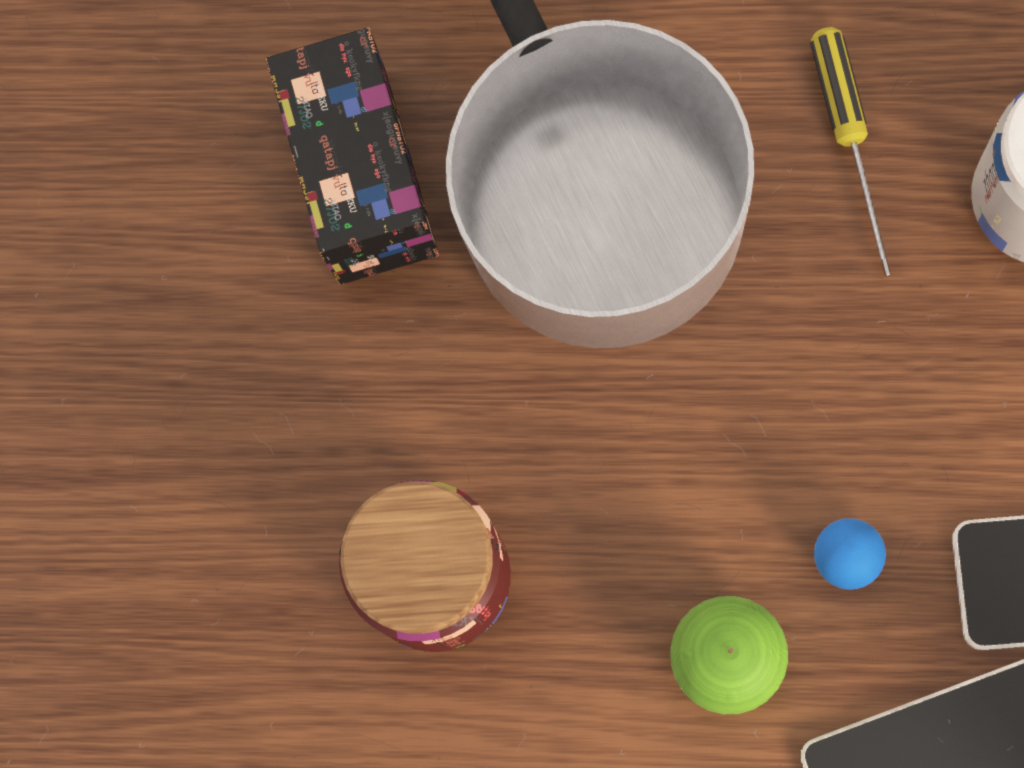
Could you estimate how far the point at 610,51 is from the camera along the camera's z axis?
4.118 feet

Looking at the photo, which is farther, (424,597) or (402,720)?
(402,720)

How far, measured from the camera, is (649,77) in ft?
4.205

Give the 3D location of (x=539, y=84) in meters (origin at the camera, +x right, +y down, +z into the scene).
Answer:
(0.016, -0.176, 1.283)

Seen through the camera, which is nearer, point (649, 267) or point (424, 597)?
point (424, 597)

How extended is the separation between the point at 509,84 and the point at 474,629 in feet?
1.025

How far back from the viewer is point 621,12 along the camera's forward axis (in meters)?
1.317

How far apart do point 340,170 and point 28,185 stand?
218 mm

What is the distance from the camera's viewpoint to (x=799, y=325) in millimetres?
1273

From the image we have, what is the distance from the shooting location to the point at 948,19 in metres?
1.302

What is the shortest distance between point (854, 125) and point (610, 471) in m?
0.247

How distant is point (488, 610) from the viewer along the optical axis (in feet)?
3.900

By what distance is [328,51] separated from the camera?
1242 mm

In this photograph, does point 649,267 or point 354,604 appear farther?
point 649,267

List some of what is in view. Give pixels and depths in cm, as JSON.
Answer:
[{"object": "box", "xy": [352, 156], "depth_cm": 122.9}, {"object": "pot", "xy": [599, 178], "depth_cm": 129.4}]

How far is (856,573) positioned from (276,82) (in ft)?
1.404

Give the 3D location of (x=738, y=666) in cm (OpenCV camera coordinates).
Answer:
(12.3, 15.3, 117.9)

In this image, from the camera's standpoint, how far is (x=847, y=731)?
121.9cm
